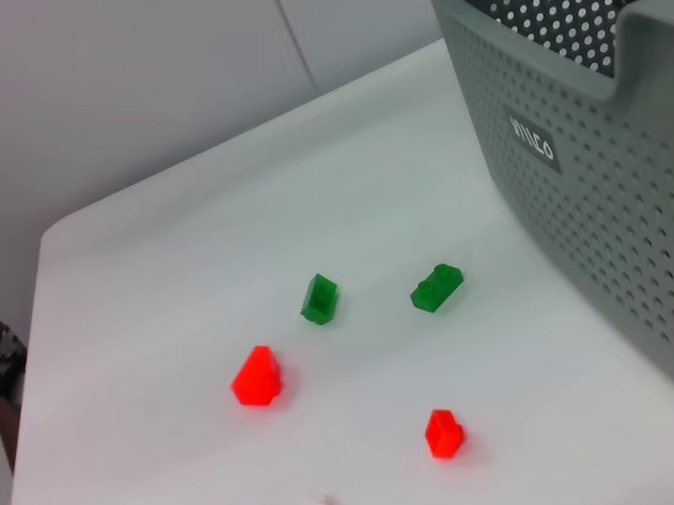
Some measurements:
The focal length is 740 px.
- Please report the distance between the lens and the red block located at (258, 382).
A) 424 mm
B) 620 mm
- A)
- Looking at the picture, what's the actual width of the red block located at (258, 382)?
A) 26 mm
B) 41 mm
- A)
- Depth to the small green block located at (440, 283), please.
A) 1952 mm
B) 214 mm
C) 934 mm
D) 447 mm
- D)
